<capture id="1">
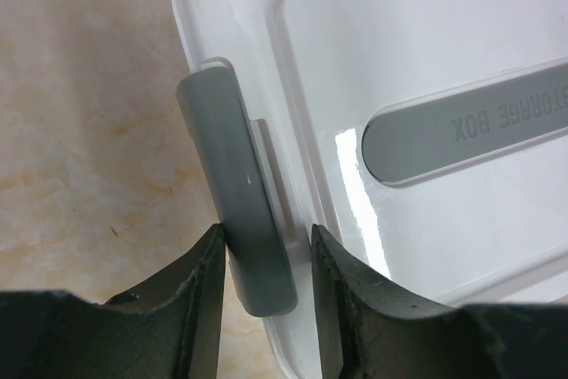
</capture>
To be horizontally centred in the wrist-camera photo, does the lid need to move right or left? left
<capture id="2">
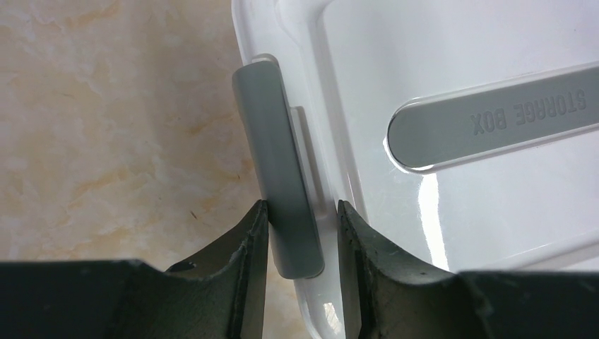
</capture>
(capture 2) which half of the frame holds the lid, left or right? right
